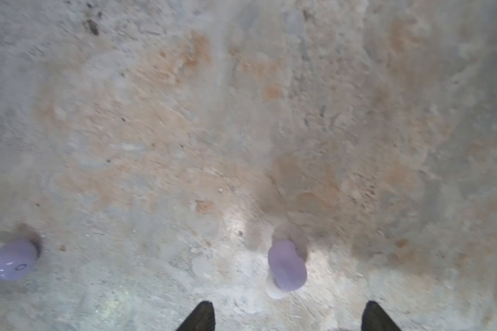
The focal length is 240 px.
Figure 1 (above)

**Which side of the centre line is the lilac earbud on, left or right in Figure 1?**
left

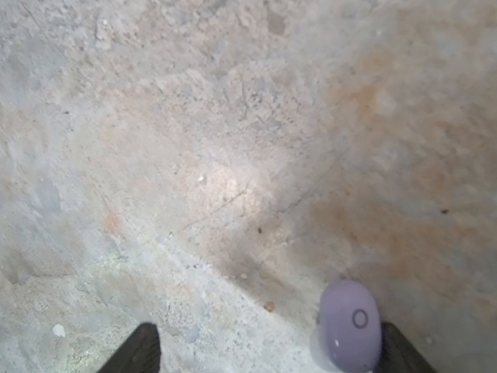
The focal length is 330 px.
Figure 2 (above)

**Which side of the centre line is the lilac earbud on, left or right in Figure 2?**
right

